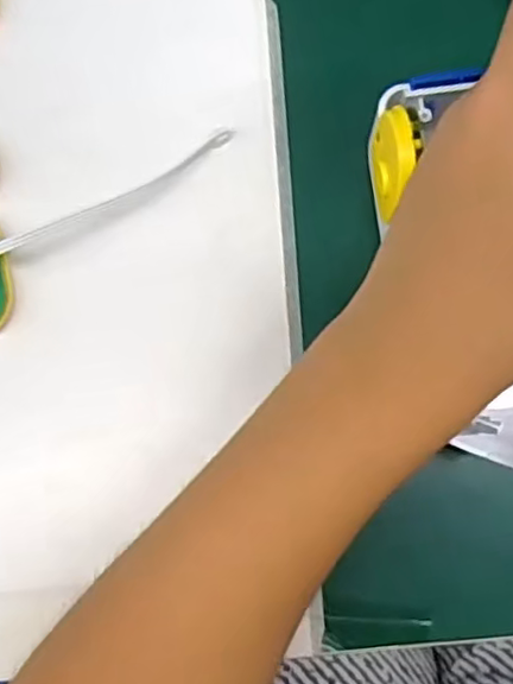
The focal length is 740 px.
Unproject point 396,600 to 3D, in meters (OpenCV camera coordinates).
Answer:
(0.060, 0.112, 0.313)

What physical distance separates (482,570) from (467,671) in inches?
9.34

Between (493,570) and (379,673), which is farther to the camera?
(379,673)

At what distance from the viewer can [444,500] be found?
0.320 m

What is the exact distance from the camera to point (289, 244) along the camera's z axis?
1.081ft

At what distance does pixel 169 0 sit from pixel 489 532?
27.9 centimetres

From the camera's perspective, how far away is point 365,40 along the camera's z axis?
0.338 metres

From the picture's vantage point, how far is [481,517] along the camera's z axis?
12.57 inches

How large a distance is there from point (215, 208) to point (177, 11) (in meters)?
0.093

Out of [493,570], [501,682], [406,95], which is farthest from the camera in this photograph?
[501,682]

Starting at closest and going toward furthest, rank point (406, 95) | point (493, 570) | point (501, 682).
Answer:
point (406, 95), point (493, 570), point (501, 682)

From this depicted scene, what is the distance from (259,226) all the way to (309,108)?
0.057 meters

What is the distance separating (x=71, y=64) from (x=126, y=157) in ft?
0.165

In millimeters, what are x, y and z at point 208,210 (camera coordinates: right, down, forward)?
(-21, -58, 333)

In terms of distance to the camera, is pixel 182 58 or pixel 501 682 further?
pixel 501 682

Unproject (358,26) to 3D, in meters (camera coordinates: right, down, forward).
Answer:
(0.046, -0.141, 0.339)

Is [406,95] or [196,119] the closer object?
[406,95]

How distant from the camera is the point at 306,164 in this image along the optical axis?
333 mm

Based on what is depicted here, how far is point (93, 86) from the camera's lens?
1.115 feet

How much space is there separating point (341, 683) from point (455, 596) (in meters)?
0.210

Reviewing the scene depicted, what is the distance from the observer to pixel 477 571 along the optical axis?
0.316m

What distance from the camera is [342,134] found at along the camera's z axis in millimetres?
335

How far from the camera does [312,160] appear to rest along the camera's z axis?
0.333 meters
